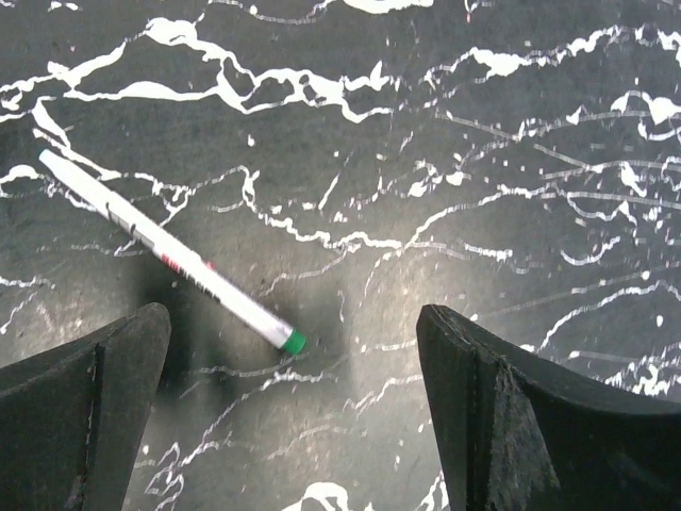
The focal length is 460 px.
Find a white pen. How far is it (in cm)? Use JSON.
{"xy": [115, 208], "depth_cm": 18.4}
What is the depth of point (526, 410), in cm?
7.8
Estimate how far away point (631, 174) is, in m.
0.256
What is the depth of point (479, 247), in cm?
22.9
